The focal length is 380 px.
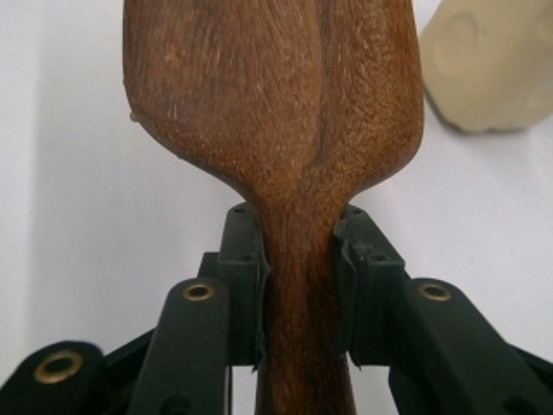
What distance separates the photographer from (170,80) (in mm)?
84

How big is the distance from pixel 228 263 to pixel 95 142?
0.507ft

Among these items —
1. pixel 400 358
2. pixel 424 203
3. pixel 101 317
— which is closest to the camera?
pixel 400 358

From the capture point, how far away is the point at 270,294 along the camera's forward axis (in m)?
0.083

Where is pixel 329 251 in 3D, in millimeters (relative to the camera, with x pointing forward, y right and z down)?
(87, 12, 10)

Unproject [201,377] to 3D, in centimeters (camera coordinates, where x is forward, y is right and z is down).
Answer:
(4.9, -1.0, 2.2)

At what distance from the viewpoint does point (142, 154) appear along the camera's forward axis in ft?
0.642

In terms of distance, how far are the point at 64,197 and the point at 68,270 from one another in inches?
1.44

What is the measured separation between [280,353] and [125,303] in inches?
4.20

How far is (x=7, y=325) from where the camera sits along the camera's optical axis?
0.148 metres

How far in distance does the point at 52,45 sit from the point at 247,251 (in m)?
0.213

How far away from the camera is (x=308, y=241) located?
0.086 meters

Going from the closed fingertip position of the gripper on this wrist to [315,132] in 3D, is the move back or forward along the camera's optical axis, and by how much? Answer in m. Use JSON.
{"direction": "back", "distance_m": 0.024}

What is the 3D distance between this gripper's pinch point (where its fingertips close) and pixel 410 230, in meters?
0.118

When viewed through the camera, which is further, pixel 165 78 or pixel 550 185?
pixel 550 185

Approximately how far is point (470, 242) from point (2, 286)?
233 mm

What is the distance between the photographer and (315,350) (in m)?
0.080

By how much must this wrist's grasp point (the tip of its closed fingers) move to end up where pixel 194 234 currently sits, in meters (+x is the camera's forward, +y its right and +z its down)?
(0.070, -0.045, 0.007)

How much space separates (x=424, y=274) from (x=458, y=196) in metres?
0.060

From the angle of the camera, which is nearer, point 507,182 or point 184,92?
point 184,92

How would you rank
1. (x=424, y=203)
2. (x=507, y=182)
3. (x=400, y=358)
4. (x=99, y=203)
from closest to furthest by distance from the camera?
1. (x=400, y=358)
2. (x=99, y=203)
3. (x=424, y=203)
4. (x=507, y=182)

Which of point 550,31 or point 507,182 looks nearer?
point 550,31

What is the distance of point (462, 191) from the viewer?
0.754ft

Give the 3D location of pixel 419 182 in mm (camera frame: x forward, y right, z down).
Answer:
(226, 84, -15)

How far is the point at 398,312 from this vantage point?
0.070m

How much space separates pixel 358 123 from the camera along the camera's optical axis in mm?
90

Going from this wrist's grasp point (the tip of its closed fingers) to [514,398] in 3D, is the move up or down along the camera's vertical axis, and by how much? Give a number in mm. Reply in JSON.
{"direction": "down", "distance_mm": 17}
